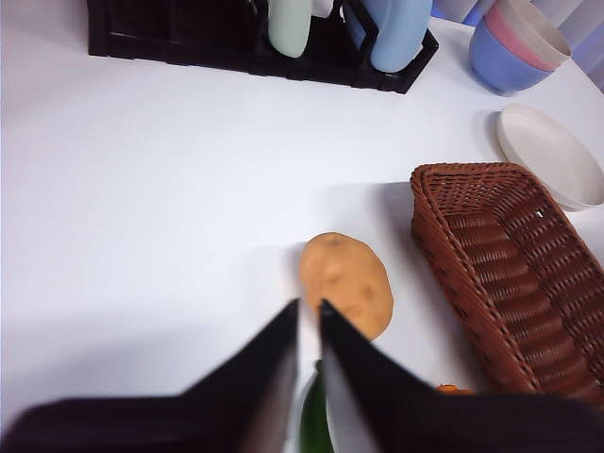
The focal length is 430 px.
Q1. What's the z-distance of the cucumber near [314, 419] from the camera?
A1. Roughly 11.5 inches.

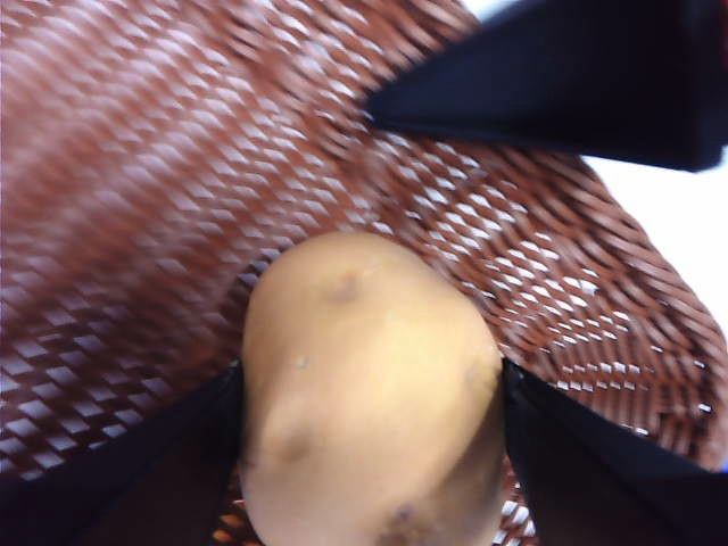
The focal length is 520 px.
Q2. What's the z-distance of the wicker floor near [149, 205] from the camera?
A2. Roughly 6.3 inches.

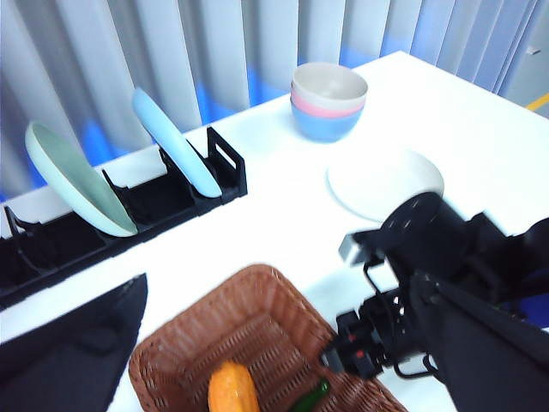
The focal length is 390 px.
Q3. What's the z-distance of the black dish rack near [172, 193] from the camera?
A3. Roughly 26.1 inches.

